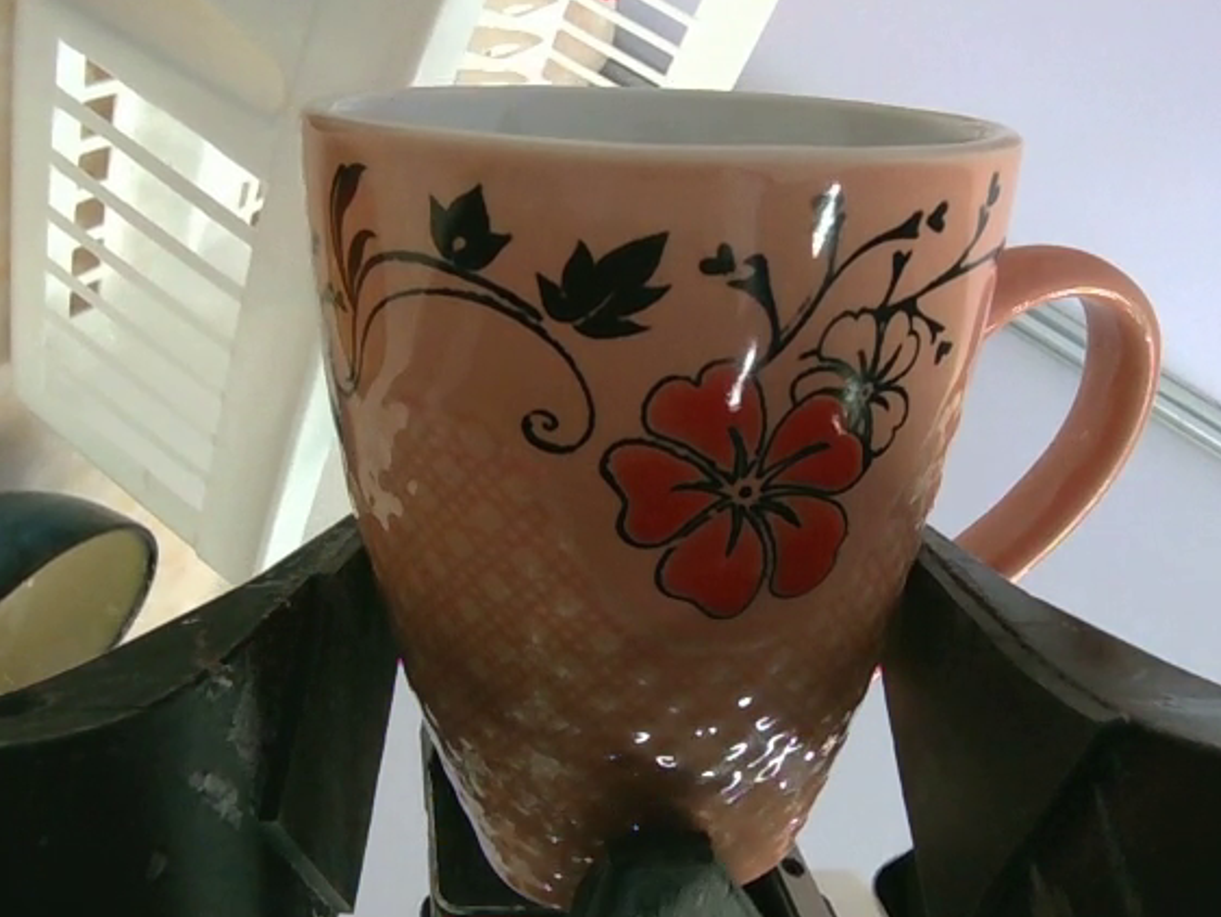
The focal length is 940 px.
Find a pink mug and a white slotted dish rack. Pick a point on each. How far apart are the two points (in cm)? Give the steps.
Pink mug: at (670, 290), depth ≈ 7.7 cm
White slotted dish rack: at (177, 46), depth ≈ 24.9 cm
Offset in the image plane ≈ 15.3 cm
Depth offset = 24.9 − 7.7 = 17.2 cm
Total distance = √(offset in the image plane² + depth offset²) = √(15.3² + 17.2²) = 23.0 cm
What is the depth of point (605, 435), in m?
0.083
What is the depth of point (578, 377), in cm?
8.1
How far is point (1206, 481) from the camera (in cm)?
81.7
